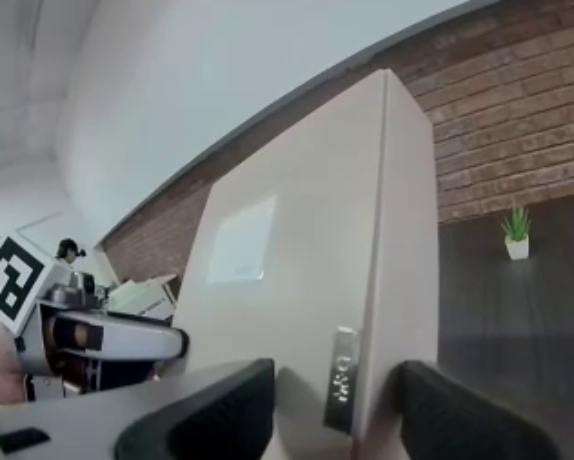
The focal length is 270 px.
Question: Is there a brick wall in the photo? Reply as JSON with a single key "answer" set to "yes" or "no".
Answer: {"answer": "yes"}

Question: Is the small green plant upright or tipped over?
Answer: Upright

Question: I need to know: is the spot at (x=329, y=302) over 200 millimetres from the camera? Yes or no?
Answer: No.

Question: Does the surface at (x=522, y=120) appear closer to the camera than the surface at (x=240, y=11) in this picture? Yes or no?
Answer: Yes.

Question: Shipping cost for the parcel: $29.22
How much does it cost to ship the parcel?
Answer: Shipping the parcel costs $29.22.

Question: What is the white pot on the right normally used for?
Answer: Holding a plant

Question: Estimate the distance from the camera to the surface at (x=108, y=133). In millimetres, please.
Answer: 2094

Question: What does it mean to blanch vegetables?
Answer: Boil briefly, then cool in ice water

Question: Say whether the surface at (x=344, y=335) is located less than 60 millimetres from the camera that shot this. Yes or no?
Answer: No.

